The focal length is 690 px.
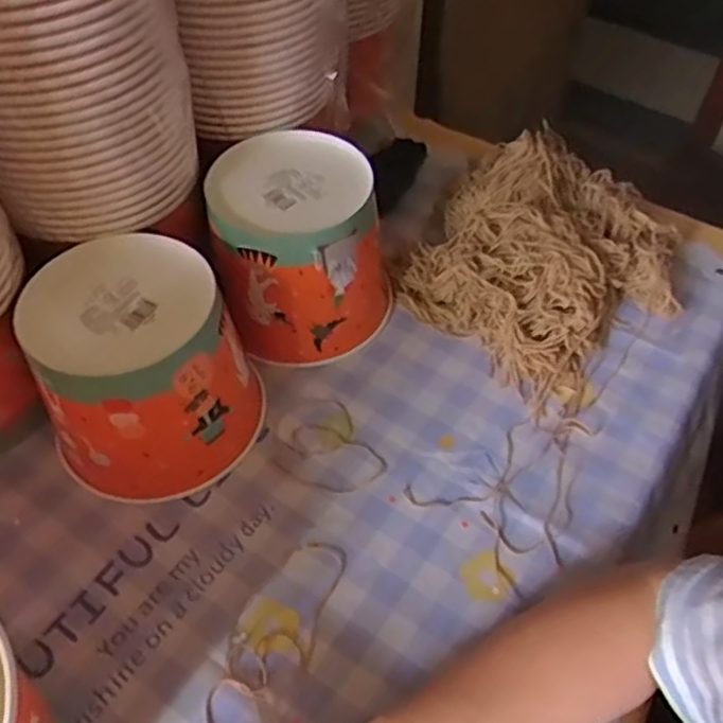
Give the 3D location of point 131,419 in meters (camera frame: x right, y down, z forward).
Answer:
(-0.151, 0.038, 0.451)

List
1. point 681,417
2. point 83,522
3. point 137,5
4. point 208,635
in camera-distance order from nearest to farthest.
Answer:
point 137,5
point 208,635
point 83,522
point 681,417

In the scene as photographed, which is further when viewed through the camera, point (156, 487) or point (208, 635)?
point (156, 487)

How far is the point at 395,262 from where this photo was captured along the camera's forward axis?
0.652 m

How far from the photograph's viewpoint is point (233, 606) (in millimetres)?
466

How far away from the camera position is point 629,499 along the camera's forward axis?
0.526 m

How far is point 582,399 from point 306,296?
0.251 m

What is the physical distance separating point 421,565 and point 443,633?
0.048 meters

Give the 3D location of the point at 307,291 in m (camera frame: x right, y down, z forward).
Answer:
(-0.042, -0.056, 0.541)

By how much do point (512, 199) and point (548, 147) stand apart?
0.315 feet

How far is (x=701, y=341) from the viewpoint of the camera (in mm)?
631

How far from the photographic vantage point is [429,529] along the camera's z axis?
501 millimetres

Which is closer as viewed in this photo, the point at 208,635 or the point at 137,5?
the point at 137,5

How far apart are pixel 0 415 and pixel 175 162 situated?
0.229m

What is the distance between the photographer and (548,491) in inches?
20.56

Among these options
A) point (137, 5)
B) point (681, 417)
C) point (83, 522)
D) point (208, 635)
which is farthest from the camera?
point (681, 417)

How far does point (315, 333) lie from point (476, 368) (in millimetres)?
144

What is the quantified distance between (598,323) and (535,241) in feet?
0.297

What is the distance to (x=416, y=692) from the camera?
43.3 cm

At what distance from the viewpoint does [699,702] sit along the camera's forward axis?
0.380 metres

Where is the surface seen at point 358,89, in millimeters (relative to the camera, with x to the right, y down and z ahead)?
(-3, -285, 719)

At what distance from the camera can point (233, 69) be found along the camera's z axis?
52.8cm

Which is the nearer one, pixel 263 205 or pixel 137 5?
pixel 137 5
